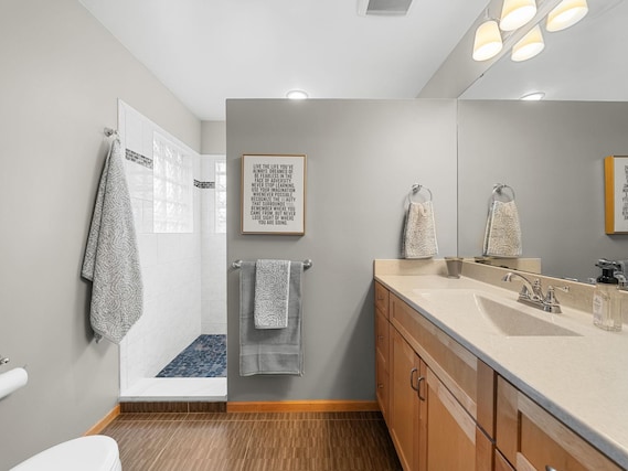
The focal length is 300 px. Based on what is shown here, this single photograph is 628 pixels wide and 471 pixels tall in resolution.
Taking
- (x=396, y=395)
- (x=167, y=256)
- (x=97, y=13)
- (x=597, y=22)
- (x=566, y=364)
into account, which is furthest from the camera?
(x=167, y=256)

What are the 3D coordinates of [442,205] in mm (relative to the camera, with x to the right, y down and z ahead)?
(850, -198, 1960)

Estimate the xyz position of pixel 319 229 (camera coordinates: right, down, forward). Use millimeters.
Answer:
(37, -37, 1943)

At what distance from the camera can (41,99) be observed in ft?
4.62

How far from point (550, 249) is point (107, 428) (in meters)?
2.58

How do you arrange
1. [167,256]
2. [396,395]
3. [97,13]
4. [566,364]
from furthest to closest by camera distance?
1. [167,256]
2. [97,13]
3. [396,395]
4. [566,364]

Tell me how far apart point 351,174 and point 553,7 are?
117cm

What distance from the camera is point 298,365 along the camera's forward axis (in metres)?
1.85

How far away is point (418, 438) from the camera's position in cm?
111

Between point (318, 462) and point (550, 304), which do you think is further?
point (318, 462)

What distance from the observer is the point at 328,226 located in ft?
6.38

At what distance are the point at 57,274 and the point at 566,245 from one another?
91.1 inches

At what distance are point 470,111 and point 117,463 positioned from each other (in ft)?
7.72

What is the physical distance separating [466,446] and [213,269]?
3.02m

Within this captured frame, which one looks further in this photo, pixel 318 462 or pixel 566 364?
pixel 318 462

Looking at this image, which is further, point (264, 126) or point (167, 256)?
point (167, 256)

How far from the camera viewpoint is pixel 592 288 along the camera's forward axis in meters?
1.02

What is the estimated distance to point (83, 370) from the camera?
1670 millimetres

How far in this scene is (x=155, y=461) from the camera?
1.54 meters

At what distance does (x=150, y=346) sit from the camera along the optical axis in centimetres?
237

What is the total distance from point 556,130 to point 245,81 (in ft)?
6.86

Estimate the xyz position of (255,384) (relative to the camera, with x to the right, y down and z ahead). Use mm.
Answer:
(-384, 978, 1948)

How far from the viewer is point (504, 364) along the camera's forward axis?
0.62 m
